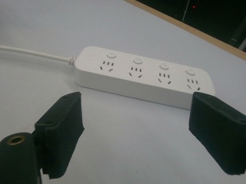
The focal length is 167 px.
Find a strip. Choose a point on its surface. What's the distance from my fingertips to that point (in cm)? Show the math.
Where the fingertips would meet: pixel (130, 104), depth ≈ 11.2 cm
Strip: pixel (143, 75), depth ≈ 23.1 cm
Forward = object depth - fingertip depth = 23.1 - 11.2 = 11.9 cm
Right of the fingertips ≈ 2.7 cm
Down from the fingertips ≈ -3.2 cm
Straight-line distance = √(forward² + right² + down²) = √(11.9² + 2.7² + (-3.2)²) = 12.6 cm
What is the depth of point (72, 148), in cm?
8.3
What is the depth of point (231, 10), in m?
1.513
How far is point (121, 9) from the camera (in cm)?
48.4
